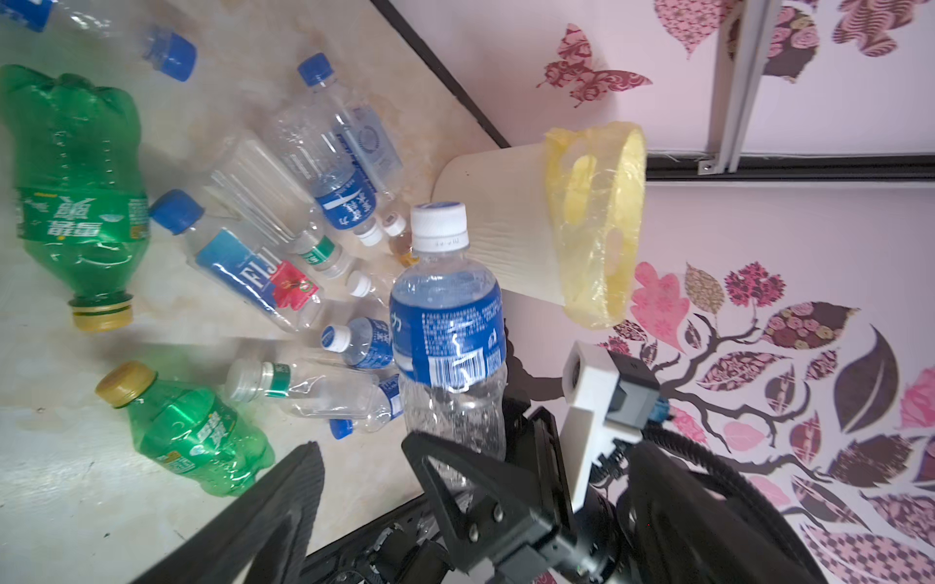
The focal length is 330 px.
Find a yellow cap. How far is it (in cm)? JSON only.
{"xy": [131, 378], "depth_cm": 25.6}
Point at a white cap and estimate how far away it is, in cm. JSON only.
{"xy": [439, 220], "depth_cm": 16.5}
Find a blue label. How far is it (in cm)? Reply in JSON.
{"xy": [449, 343], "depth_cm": 16.8}
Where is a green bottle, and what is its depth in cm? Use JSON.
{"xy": [190, 432], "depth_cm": 27.6}
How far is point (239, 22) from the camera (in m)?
0.313
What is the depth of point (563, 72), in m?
0.559
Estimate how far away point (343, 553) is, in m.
0.502
